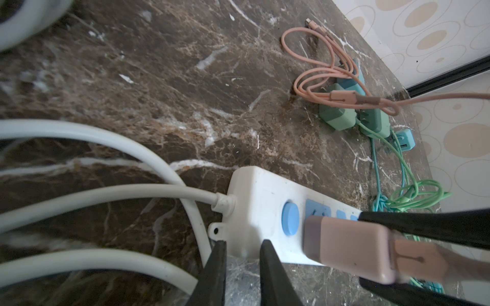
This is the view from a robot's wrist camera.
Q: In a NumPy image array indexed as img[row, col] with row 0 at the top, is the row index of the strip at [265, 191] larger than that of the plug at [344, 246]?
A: no
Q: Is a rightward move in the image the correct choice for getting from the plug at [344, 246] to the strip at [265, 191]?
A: no
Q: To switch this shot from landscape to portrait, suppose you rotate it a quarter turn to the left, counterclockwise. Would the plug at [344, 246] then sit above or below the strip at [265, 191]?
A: above
